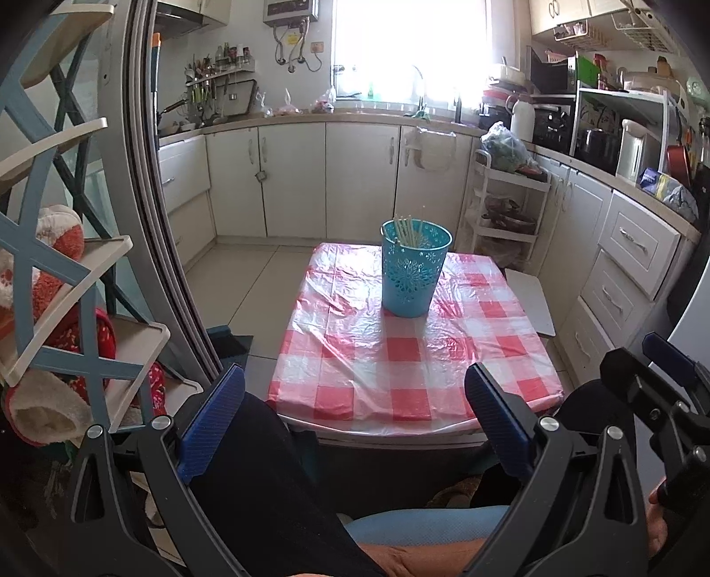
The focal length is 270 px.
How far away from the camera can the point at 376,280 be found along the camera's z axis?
2.035ft

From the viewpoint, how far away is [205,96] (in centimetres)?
134.5

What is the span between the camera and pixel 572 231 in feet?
2.802

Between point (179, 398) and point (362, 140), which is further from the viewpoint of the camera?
point (362, 140)

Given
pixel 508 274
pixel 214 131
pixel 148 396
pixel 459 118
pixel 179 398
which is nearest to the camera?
pixel 148 396

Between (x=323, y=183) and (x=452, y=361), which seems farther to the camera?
(x=323, y=183)

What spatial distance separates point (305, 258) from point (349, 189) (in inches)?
17.75

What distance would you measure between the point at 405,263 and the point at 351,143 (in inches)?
40.60

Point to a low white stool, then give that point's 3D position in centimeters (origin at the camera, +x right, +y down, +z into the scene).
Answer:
(530, 302), at (63.4, 5.0, 82.5)

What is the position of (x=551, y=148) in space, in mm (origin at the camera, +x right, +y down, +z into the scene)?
(1116, -789, 1082)

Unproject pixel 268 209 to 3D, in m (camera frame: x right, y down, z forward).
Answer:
(-0.482, -0.452, 1.469)

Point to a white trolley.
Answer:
(506, 234)

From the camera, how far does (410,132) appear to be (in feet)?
3.724

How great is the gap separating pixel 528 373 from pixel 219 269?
1487mm

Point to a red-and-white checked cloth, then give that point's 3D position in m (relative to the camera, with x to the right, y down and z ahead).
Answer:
[368, 355], at (0.026, 0.111, 0.441)

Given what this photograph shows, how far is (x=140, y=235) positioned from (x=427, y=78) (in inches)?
74.93

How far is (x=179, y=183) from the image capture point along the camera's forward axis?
1.097 m

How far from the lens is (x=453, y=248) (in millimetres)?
1509

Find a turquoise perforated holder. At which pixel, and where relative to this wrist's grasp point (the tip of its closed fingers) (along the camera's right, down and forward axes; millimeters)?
(413, 267), offset (101, -69, 318)

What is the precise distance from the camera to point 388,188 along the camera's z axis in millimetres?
1338

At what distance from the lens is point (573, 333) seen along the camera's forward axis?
2.677ft
